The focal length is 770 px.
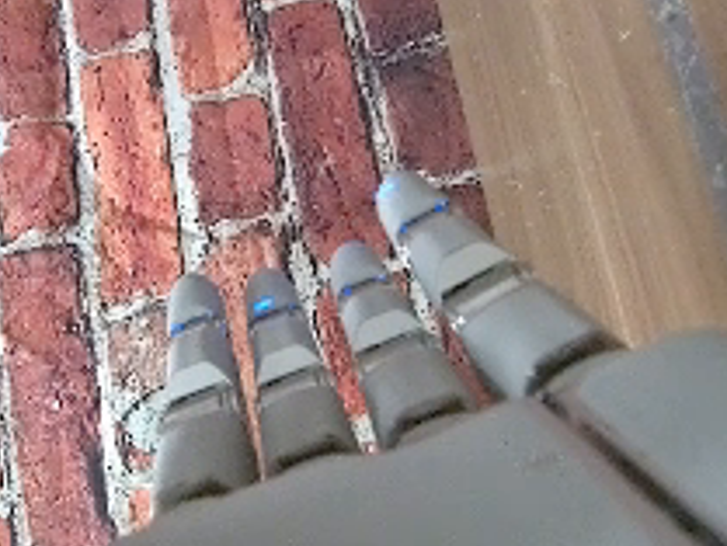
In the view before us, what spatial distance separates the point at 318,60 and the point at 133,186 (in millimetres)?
149

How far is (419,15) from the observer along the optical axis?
1.790ft

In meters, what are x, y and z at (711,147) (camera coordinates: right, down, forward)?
(0.091, -0.031, 0.235)

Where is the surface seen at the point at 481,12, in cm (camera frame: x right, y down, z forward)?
(5.9, -12.9, 43.9)

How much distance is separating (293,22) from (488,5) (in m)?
0.173

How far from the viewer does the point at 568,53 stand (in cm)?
32.4

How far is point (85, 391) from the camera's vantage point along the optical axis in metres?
0.471

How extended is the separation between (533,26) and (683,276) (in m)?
0.140

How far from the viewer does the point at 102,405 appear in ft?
1.542

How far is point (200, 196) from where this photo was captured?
50.7 cm

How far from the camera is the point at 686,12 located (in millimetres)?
234

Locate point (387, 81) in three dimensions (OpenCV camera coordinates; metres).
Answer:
(0.012, -0.118, 0.532)

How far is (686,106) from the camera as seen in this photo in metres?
0.243

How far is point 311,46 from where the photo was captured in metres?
0.539

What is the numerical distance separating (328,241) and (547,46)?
0.630 ft

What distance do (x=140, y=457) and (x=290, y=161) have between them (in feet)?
0.662

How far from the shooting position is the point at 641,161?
279mm
